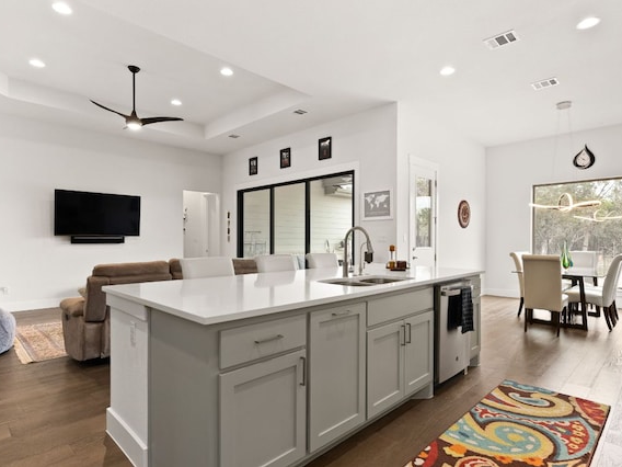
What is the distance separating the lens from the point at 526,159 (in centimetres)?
698

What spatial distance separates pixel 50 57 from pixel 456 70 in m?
4.72

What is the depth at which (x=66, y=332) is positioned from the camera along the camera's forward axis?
357cm

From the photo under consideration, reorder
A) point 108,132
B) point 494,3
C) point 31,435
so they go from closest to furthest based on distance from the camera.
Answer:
point 31,435, point 494,3, point 108,132

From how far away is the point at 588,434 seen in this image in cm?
216

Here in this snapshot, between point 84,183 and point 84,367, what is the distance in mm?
4299

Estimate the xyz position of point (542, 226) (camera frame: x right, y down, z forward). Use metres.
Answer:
(4.39, -0.13, 6.90)

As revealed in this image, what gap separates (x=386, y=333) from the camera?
7.34 ft

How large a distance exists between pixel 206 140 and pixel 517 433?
21.9ft

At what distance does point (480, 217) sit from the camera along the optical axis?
730 centimetres

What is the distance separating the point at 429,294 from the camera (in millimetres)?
2691

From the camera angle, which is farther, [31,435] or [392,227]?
[392,227]

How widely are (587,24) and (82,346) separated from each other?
526 centimetres

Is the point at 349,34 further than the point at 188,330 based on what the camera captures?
Yes

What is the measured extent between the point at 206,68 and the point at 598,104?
534cm

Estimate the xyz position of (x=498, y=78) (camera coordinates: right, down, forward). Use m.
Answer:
(2.21, -1.82, 4.30)

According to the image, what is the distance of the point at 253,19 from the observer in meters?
3.22

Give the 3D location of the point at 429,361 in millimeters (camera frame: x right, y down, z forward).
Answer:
(865, 927, 2676)

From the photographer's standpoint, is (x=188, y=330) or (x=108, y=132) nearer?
(x=188, y=330)

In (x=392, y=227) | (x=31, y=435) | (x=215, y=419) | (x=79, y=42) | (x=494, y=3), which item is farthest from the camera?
(x=392, y=227)

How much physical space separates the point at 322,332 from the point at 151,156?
672cm

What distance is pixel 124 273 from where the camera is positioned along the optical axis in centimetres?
329

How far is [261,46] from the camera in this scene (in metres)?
3.66
